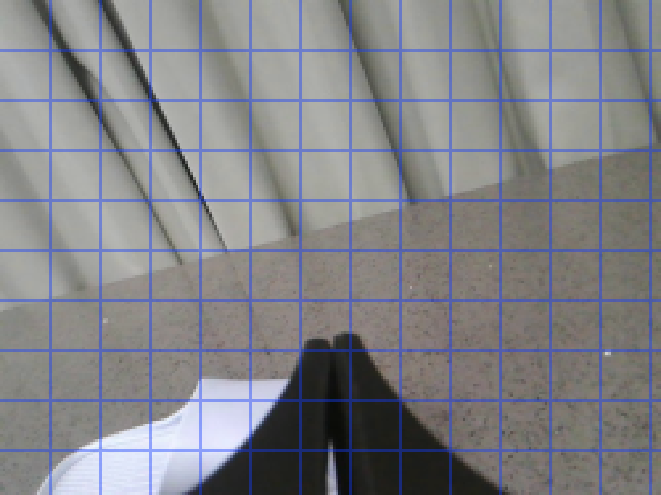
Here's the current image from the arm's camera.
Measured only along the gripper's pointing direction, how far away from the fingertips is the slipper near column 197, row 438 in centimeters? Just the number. 12.6
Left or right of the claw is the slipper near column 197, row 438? left
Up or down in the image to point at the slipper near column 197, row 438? down
